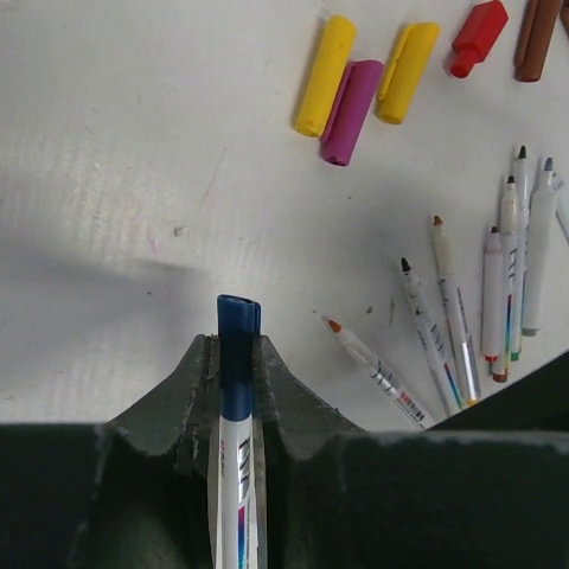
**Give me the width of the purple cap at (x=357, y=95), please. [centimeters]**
1.2 cm, roughly.

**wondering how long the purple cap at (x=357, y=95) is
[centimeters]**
close to 4.1 cm

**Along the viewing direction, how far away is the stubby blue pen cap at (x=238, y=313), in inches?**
I'd estimate 5.5 in.

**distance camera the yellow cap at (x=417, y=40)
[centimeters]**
19.0 cm.

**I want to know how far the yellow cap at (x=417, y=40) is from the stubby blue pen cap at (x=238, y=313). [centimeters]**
Close to 14.2 cm.

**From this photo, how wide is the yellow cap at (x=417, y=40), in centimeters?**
It's about 1.4 cm across.

